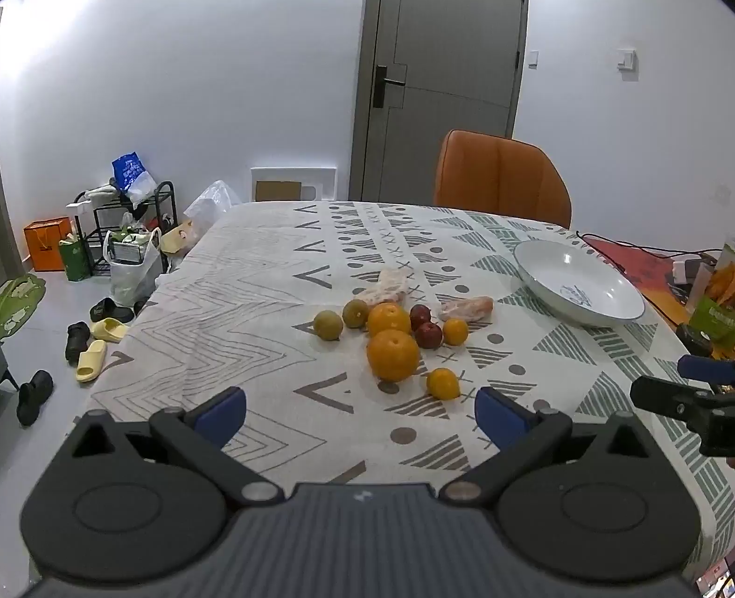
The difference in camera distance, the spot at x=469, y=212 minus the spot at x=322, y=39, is -68.0 cm.
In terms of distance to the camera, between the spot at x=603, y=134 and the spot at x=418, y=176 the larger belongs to the spot at x=418, y=176.
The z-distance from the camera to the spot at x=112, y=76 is 121.0 cm.
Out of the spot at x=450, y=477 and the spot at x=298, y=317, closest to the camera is the spot at x=450, y=477.
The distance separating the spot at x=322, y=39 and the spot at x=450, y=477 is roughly 183.0 cm.
